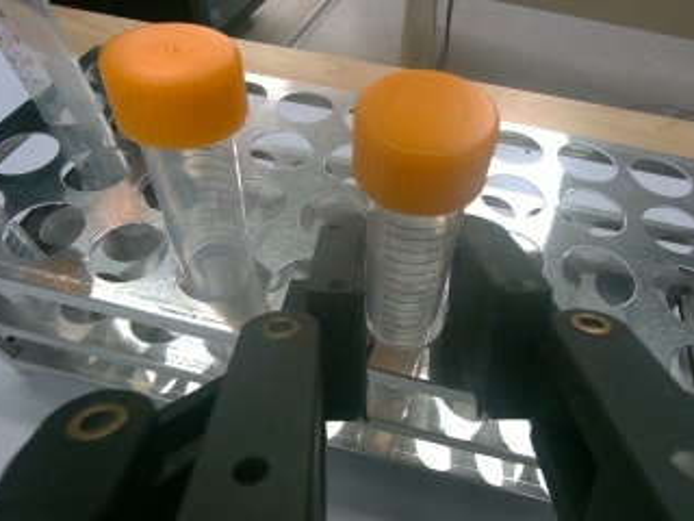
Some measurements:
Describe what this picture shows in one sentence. A black gripper is positioned around a clear tube with an orange cap at a shiny metal rack, with another orange-capped tube standing to its left.
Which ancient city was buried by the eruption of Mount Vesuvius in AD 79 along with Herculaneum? Pompeii
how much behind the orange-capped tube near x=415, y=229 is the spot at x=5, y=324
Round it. 7 centimetres
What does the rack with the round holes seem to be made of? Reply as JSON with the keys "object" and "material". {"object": "rack", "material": "metal"}
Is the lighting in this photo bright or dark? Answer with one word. Bright
